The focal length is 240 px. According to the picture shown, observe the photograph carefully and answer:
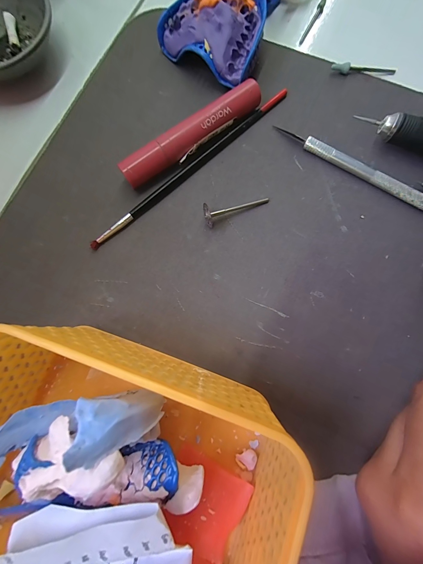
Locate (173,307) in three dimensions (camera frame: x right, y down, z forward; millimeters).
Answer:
(-24, 16, 150)

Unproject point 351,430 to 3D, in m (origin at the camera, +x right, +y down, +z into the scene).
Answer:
(0.079, 0.084, 0.135)

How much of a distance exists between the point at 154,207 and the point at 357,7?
35.0 centimetres

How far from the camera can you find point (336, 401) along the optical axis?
138mm

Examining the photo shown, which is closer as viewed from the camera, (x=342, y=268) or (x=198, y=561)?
(x=198, y=561)

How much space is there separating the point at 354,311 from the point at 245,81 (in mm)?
165

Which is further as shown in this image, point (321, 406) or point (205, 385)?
point (321, 406)

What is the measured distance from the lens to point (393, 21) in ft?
0.898

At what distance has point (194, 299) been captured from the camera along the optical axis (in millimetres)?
150

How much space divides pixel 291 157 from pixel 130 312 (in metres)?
0.151

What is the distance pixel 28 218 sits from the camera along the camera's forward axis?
0.535 ft

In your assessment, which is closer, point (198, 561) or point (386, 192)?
point (198, 561)

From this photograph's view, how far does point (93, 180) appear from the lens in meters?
0.167

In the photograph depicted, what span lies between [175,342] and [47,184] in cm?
14.0

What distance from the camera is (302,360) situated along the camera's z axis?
0.141 meters

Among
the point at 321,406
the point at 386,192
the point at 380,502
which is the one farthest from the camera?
the point at 386,192

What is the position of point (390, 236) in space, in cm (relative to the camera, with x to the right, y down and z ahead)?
(11.6, -3.0, 15.5)

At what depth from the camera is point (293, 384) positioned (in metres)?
0.140

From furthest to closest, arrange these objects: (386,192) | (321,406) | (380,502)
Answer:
(386,192), (321,406), (380,502)

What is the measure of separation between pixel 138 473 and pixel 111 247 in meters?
0.123

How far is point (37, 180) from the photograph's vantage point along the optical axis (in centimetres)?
16.7

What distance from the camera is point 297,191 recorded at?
16.1 centimetres

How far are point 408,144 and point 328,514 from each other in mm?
218
